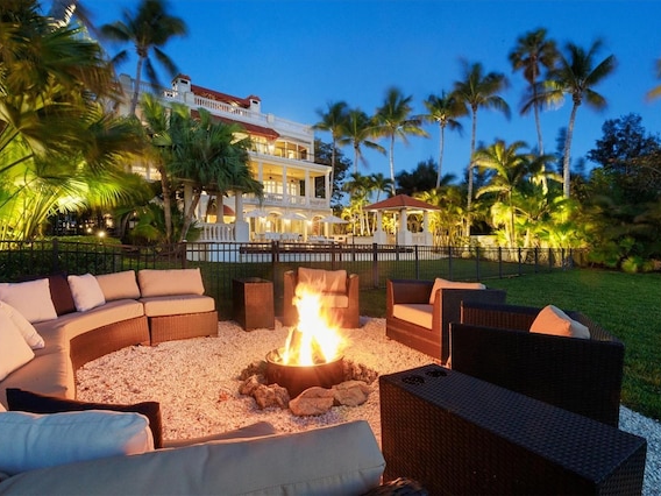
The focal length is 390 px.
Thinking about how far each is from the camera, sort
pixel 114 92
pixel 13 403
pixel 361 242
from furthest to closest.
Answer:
pixel 361 242, pixel 114 92, pixel 13 403

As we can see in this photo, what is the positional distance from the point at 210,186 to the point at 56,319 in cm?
977

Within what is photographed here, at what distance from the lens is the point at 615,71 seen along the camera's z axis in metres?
18.7

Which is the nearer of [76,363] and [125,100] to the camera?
[76,363]

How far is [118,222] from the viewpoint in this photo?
1553 centimetres

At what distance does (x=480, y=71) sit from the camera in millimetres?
24535

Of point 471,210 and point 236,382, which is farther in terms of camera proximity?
point 471,210

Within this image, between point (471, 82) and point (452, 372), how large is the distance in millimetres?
26774

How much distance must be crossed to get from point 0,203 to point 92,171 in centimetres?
151

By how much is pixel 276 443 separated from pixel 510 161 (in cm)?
2345

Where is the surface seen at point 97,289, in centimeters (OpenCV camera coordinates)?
(-291, 52, 489)

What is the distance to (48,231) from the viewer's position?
1400 cm

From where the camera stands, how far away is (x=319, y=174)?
24.8m

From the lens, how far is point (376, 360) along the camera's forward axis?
4.55m

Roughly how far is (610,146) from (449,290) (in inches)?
1433

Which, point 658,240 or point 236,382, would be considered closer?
point 236,382

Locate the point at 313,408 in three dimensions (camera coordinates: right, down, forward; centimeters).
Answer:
(-14, 132, 319)

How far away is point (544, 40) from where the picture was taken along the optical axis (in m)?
23.1

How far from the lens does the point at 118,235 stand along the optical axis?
1557 cm

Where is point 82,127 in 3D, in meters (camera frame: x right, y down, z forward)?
(-3.40, -1.65, 5.37)

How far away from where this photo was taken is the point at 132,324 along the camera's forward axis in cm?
488

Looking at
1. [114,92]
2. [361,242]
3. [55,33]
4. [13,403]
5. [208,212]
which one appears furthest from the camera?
[361,242]

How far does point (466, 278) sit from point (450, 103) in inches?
714
